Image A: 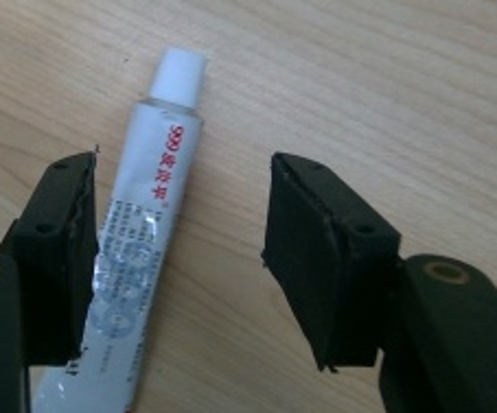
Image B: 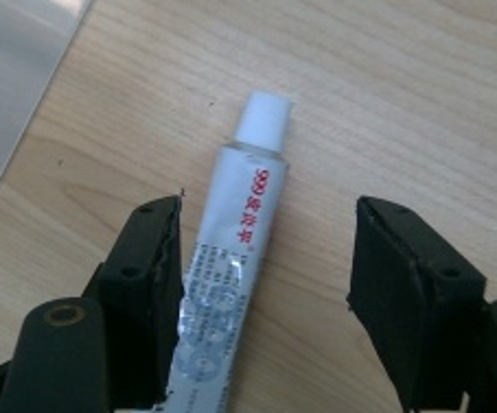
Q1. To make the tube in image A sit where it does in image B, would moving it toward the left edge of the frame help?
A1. No.

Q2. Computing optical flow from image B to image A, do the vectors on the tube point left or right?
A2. Left.

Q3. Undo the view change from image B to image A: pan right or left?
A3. Left.

